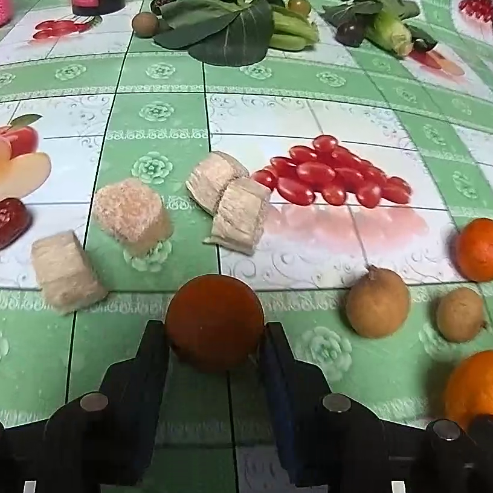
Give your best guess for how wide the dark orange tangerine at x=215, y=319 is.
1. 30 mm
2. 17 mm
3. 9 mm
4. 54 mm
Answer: 1
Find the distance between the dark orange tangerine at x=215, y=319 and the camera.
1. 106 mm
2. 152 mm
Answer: 1
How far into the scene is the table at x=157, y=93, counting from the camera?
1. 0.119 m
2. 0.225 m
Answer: 2
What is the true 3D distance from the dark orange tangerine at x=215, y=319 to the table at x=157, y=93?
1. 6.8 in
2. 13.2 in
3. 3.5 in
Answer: 1
